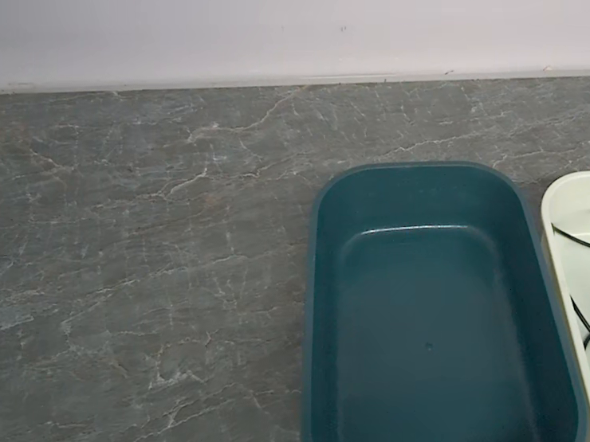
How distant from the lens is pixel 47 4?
61.7 cm

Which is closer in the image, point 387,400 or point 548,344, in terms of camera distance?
point 548,344

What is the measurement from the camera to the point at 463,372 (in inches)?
14.68

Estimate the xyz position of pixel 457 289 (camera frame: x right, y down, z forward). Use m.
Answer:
(0.131, 0.052, 0.416)

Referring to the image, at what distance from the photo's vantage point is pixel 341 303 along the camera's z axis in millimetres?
424

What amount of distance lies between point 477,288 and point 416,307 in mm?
52

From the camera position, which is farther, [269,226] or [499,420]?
[269,226]

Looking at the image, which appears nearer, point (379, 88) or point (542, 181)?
point (542, 181)

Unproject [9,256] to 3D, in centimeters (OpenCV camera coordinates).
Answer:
(-21.2, 2.6, 50.8)

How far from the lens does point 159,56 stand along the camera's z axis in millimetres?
648

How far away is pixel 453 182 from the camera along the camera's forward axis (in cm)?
42.6

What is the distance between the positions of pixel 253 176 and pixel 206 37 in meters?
0.182

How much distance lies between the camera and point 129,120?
1.982 ft

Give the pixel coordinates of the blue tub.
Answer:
[330, 324]

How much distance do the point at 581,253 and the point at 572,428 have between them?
18.3cm

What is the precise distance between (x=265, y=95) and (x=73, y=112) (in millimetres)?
184

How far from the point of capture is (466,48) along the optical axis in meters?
0.611

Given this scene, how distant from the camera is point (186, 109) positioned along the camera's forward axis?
608mm
